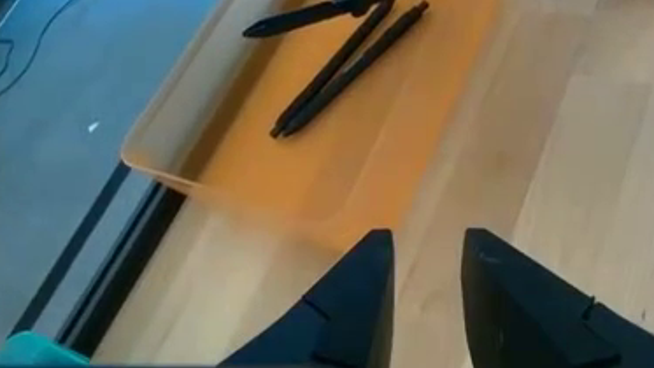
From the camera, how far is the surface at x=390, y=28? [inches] 16
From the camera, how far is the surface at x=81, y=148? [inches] 80
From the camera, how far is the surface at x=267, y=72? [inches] 18
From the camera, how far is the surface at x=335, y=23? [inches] 18
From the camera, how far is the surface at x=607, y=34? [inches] 13
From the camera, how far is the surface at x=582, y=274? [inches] 11
